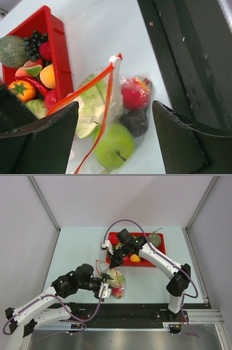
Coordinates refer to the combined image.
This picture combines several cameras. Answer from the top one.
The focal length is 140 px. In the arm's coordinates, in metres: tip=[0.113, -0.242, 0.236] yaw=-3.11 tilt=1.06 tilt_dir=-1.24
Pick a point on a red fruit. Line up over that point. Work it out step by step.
Red fruit: at (133, 97)
Going straight down, the gripper lands at: (159, 103)
Offset right in the picture ≈ -0.038 m
Offset up in the picture ≈ 0.013 m
Picture right, in the arm's axes = (cos(yaw), sin(yaw)) = (cos(-3.11), sin(-3.11)) = (-1.000, -0.032)
Picture up, in the arm's axes = (-sin(yaw), cos(yaw)) = (0.032, -1.000)
Move = offset right · picture right + offset up · picture up = -0.038 · (-1.000, -0.032) + 0.013 · (0.032, -1.000) = (0.038, -0.012) m
Goal = tip + move = (0.113, -0.242) + (0.038, -0.012) = (0.151, -0.254) m
Length of the move = √(0.038² + (-0.012)²) = 0.040 m
Already lined up (within 0.02 m)? 0.040 ≥ 0.02, so no
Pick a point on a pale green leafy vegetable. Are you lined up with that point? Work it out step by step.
Pale green leafy vegetable: at (92, 105)
Going straight down, the gripper lands at: (159, 103)
Offset right in the picture ≈ -0.090 m
Offset up in the picture ≈ -0.002 m
Picture right, in the arm's axes = (cos(yaw), sin(yaw)) = (cos(-3.11), sin(-3.11)) = (-1.000, -0.032)
Picture up, in the arm's axes = (-sin(yaw), cos(yaw)) = (0.032, -1.000)
Move = offset right · picture right + offset up · picture up = -0.090 · (-1.000, -0.032) + (-0.002) · (0.032, -1.000) = (0.090, 0.005) m
Goal = tip + move = (0.113, -0.242) + (0.090, 0.005) = (0.203, -0.237) m
Length of the move = √(0.090² + 0.005²) = 0.090 m
Lined up (within 0.02 m)? 0.090 ≥ 0.02, so no
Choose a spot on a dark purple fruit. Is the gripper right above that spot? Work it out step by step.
Dark purple fruit: at (136, 121)
Going straight down, the gripper lands at: (159, 103)
Offset right in the picture ≈ -0.030 m
Offset up in the picture ≈ -0.036 m
Picture right, in the arm's axes = (cos(yaw), sin(yaw)) = (cos(-3.11), sin(-3.11)) = (-1.000, -0.032)
Picture up, in the arm's axes = (-sin(yaw), cos(yaw)) = (0.032, -1.000)
Move = offset right · picture right + offset up · picture up = -0.030 · (-1.000, -0.032) + (-0.036) · (0.032, -1.000) = (0.029, 0.037) m
Goal = tip + move = (0.113, -0.242) + (0.029, 0.037) = (0.142, -0.205) m
Length of the move = √(0.029² + 0.037²) = 0.047 m
Lined up (within 0.02 m)? 0.047 ≥ 0.02, so no
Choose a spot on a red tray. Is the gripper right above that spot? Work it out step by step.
Red tray: at (58, 47)
Going straight down, the gripper lands at: (159, 103)
Offset right in the picture ≈ -0.293 m
Offset up in the picture ≈ 0.178 m
Picture right, in the arm's axes = (cos(yaw), sin(yaw)) = (cos(-3.11), sin(-3.11)) = (-1.000, -0.032)
Picture up, in the arm's axes = (-sin(yaw), cos(yaw)) = (0.032, -1.000)
Move = offset right · picture right + offset up · picture up = -0.293 · (-1.000, -0.032) + 0.178 · (0.032, -1.000) = (0.299, -0.169) m
Goal = tip + move = (0.113, -0.242) + (0.299, -0.169) = (0.412, -0.411) m
Length of the move = √(0.299² + (-0.169)²) = 0.343 m
Lined up (within 0.02 m)? 0.343 ≥ 0.02, so no
